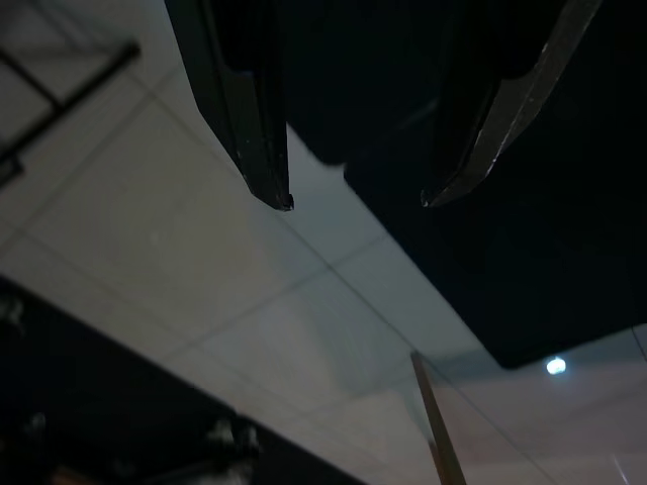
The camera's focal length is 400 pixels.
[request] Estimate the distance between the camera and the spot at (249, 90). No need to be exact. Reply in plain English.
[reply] In this image, the depth of the spot at (249, 90) is roughly 0.07 m.
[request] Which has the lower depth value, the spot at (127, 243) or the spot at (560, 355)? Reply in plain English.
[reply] From the camera's viewpoint, the closer of the spot at (127, 243) and the spot at (560, 355) is the spot at (127, 243).
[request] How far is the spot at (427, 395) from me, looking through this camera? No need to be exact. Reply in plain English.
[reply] By my estimate, the spot at (427, 395) is 0.96 m from the camera.
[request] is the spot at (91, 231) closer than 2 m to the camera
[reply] Yes
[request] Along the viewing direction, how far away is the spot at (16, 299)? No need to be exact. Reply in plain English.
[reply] The distance from the camera to the spot at (16, 299) is 1.01 m.
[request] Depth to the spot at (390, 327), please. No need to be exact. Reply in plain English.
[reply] The spot at (390, 327) sits 0.99 m from the camera.
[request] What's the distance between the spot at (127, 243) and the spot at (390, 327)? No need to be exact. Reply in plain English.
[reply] The 3D distance between the spot at (127, 243) and the spot at (390, 327) comes to 0.64 m.
